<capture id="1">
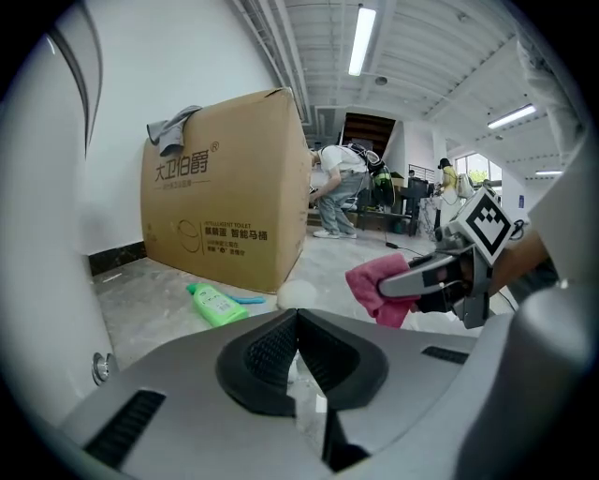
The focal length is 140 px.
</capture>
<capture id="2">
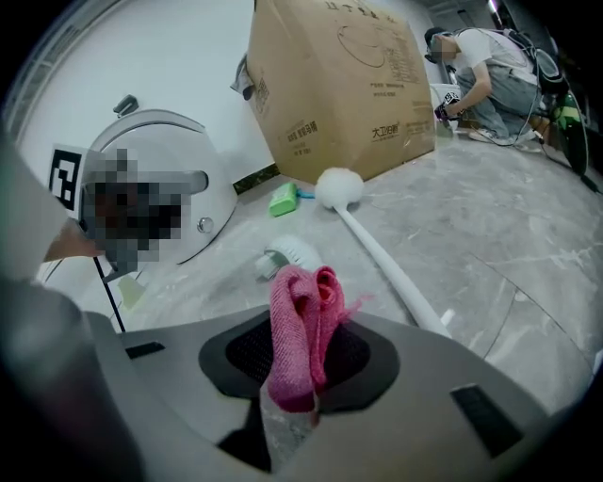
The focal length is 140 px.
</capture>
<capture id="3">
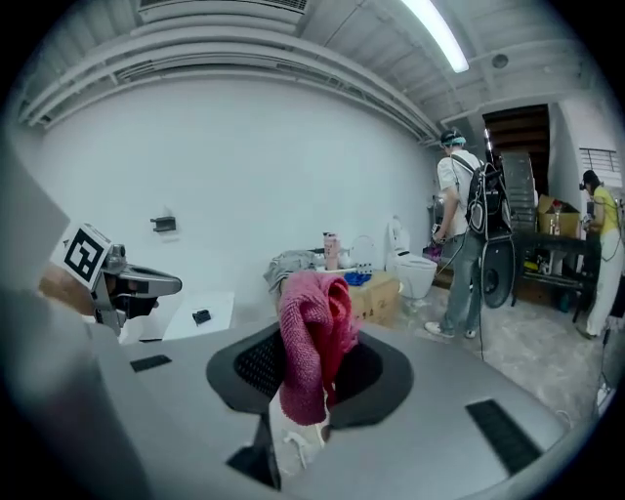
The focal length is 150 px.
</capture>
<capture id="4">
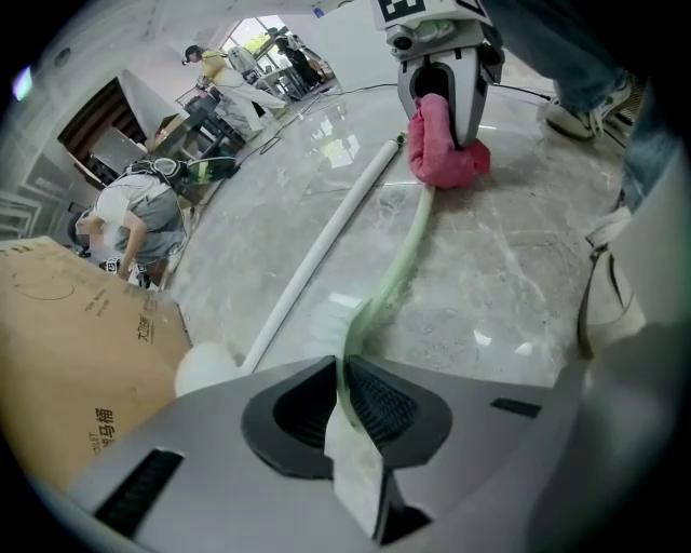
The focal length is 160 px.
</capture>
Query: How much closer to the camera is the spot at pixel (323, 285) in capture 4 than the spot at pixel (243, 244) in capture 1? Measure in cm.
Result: 23.0 cm.
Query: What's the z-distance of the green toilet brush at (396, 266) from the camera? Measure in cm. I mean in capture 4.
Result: Approximately 14.9 cm.
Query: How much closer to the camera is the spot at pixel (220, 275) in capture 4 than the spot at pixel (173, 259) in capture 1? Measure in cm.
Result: 15.3 cm.
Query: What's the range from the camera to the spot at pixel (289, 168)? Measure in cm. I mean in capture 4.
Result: Approximately 39.8 cm.
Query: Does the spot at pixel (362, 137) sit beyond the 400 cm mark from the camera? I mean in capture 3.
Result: No.
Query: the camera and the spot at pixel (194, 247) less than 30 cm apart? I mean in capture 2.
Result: No.
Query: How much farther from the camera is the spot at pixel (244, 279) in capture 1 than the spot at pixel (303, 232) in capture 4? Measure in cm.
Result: 19.8 cm.
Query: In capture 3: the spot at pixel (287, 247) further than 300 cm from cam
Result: No.
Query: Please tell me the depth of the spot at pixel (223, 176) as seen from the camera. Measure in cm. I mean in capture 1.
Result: Approximately 38.2 cm.
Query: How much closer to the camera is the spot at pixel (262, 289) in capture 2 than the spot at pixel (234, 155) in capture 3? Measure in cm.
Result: 75.1 cm.
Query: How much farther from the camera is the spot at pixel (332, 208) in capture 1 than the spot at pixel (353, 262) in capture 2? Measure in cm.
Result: 126.7 cm.
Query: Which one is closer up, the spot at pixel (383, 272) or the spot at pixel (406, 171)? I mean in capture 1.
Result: The spot at pixel (383, 272).
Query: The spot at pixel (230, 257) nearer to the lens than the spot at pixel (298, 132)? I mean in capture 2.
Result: Yes.
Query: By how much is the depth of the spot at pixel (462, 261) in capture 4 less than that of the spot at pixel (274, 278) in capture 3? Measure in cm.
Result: 75.7 cm.
